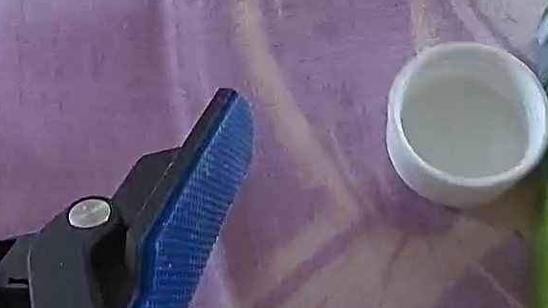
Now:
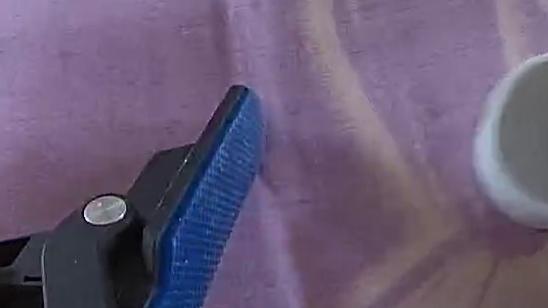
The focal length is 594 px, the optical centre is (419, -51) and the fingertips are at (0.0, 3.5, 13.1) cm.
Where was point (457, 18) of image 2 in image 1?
[374, 17]
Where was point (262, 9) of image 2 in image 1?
[196, 6]
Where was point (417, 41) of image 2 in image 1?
[335, 37]
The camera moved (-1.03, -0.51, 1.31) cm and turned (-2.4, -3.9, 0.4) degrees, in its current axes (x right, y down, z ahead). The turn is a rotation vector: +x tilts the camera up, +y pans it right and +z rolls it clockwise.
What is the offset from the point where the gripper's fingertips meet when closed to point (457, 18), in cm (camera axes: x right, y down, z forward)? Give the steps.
Same point in image 1: (374, 17)
Lens distortion: small
With the camera's turn undone = (374, 17) rotated by (2.4, 3.9, -0.4) degrees = (415, -8)
Disparity in x = 415 - 457 = -42 px
Pixels from centre = 415 - 419 = -4 px
Depth = (focal length · move right - pixels from centre · move ahead) / disparity = (594 · (-1.03) - (-4) · 1.31) / (-42) = (-611.82 - (-5.24)) / (-42) = -606.58 / (-42) = 14.4 cm
Right of the camera = (x - centre x) · depth / focal length = (457 - 419) · 14.4 / 594 = 0.9 cm
Down from the camera = (y - centre y) · depth / focal length = (18 - (-51)) · 14.4 / 594 = 1.7 cm
Offset = (right, down, depth) - fingertips = (0.9, 1.7, 14.4) - (0.0, 3.5, 13.1) = (0.9, -1.8, 1.3) cm
Is that point where the fingertips would close? no
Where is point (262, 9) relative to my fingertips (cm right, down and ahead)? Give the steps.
Same point in image 1: (196, 6)
Lens distortion: too large to triangulate
Estimated depth ≈ 13.7 cm
Right of the camera = (x - centre x) · depth / focal length = (262 - 419) · 13.7 / 594 = -3.6 cm
Down from the camera = (y - centre y) · depth / focal length = (9 - (-51)) · 13.7 / 594 = 1.4 cm
Offset = (right, down, depth) - fingertips = (-3.6, 1.4, 13.7) - (0.0, 3.5, 13.1) = (-3.6, -2.1, 0.6) cm
Is that point where the fingertips would close? maybe
